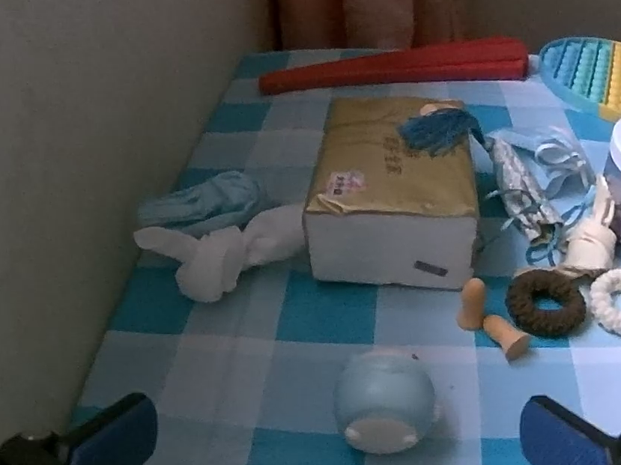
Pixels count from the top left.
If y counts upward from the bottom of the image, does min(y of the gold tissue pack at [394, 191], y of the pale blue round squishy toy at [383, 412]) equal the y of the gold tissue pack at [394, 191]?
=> no
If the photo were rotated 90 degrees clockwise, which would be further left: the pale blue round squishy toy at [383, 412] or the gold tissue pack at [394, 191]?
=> the pale blue round squishy toy
